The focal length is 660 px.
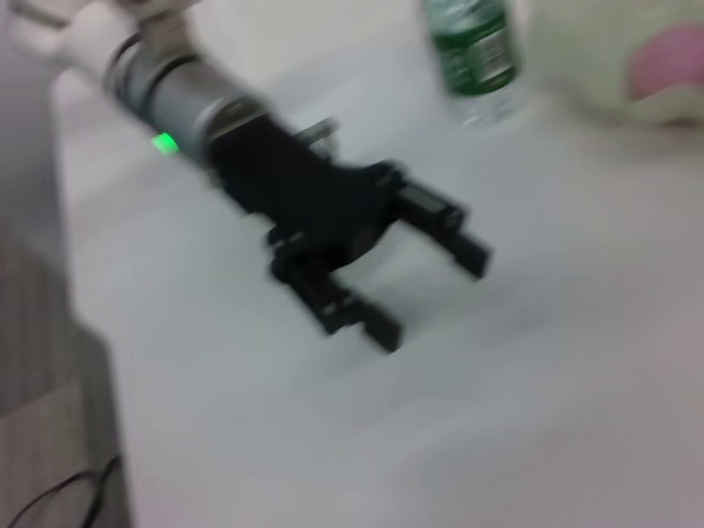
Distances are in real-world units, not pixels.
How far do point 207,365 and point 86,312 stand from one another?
12.9cm

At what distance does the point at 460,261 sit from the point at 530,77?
229 millimetres

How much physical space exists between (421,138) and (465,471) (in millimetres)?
263

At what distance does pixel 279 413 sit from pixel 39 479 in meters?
1.150

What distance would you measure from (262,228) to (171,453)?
0.176 meters

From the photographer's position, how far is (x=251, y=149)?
0.356 metres

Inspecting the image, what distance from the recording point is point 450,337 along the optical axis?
38.7 centimetres

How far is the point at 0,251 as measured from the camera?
72.06 inches

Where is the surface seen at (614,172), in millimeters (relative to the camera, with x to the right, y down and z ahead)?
(162, -60, 427)

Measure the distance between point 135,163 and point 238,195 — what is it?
0.968ft

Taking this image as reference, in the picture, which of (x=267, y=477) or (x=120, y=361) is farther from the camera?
(x=120, y=361)

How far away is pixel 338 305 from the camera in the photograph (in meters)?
0.311

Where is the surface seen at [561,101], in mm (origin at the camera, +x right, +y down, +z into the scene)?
(145, -118, 484)

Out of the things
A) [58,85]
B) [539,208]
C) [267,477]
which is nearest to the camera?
[267,477]

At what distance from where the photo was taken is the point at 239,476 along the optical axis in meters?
0.373

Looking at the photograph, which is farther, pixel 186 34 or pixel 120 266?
pixel 120 266

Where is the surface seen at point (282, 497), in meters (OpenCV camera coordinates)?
(-0.041, 0.124, 0.357)

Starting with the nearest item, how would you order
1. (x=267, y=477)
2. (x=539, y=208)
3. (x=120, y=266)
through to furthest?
(x=267, y=477), (x=539, y=208), (x=120, y=266)

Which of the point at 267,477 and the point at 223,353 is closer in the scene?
the point at 267,477

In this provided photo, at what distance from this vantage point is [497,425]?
0.345m

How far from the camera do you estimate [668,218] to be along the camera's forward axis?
0.392 meters

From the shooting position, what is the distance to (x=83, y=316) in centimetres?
49.8

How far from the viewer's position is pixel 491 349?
374mm
